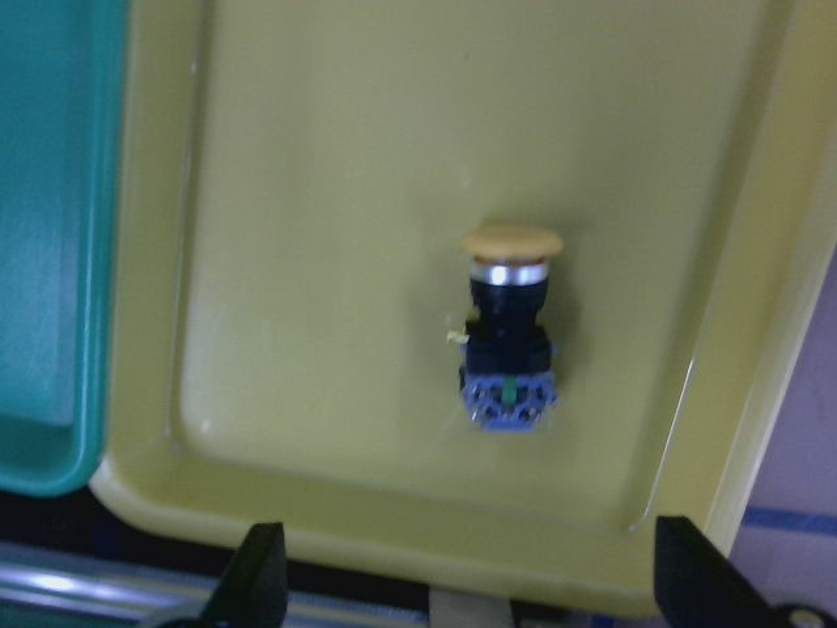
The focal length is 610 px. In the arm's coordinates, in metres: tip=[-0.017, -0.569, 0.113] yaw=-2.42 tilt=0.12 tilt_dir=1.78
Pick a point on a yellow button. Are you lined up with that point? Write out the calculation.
Yellow button: at (509, 340)
Where the gripper would land: (463, 414)
Offset right in the picture ≈ 0.016 m
Offset up in the picture ≈ 0.031 m
Picture right, in the arm's axes = (cos(yaw), sin(yaw)) = (cos(-2.42), sin(-2.42)) = (-0.751, -0.661)
Picture up, in the arm's axes = (-sin(yaw), cos(yaw)) = (0.661, -0.751)
Move = offset right · picture right + offset up · picture up = 0.016 · (-0.751, -0.661) + 0.031 · (0.661, -0.751) = (0.008, -0.034) m
New position = tip + move = (-0.017, -0.569) + (0.008, -0.034) = (-0.009, -0.603) m
Distance to move = √(0.008² + (-0.034)²) = 0.035 m
Lined up (within 0.02 m)? 0.035 ≥ 0.02, so no
